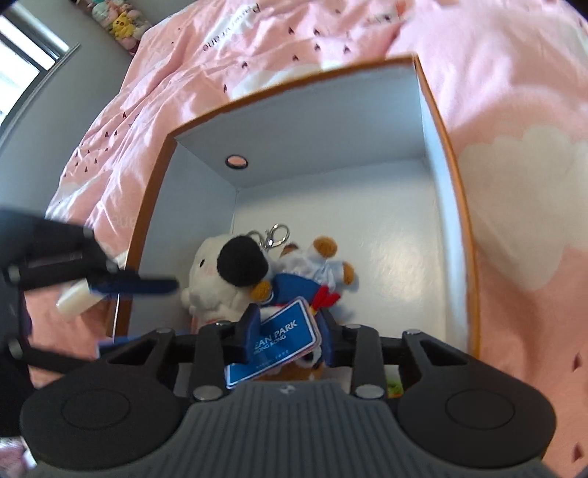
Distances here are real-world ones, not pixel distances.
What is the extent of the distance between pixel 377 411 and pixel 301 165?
24.1 cm

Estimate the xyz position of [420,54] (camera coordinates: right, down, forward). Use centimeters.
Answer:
(13.1, -19.1, 20.1)

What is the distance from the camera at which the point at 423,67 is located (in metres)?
0.20

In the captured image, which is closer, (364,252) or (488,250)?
(488,250)

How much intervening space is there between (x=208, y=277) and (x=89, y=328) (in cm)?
26.9

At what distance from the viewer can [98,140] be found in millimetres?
541

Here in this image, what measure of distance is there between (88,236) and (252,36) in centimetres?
52.9

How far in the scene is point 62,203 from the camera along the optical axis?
1.504ft

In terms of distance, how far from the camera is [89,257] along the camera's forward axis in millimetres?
128

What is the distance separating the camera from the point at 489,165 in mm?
153

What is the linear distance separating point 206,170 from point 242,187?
0.05m

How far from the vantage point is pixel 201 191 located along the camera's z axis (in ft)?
0.86

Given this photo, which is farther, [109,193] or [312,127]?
[109,193]

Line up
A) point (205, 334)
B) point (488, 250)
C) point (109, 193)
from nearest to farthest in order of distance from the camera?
point (205, 334) < point (488, 250) < point (109, 193)

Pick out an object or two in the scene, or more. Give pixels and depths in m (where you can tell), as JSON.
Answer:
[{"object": "black ear", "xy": [243, 261], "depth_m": 0.180}, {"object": "pink duvet", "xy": [515, 92]}, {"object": "silver clasp", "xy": [273, 231], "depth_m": 0.273}]

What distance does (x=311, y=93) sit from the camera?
0.564 feet

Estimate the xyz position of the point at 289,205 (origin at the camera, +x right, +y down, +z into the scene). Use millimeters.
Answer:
(0, -41, 275)

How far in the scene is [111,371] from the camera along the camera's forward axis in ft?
0.18
